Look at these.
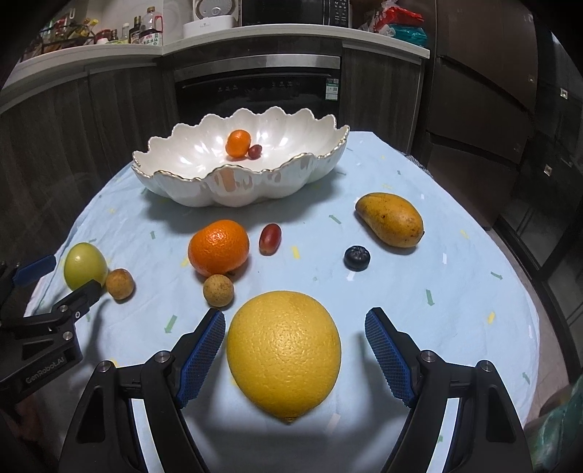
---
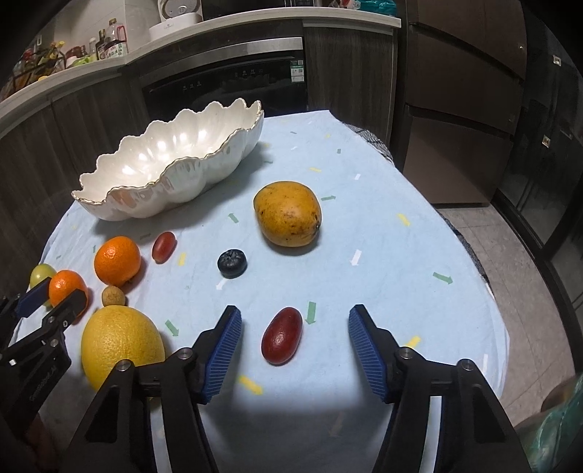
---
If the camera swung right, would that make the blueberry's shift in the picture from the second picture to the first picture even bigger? No
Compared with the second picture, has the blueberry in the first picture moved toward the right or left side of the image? Right
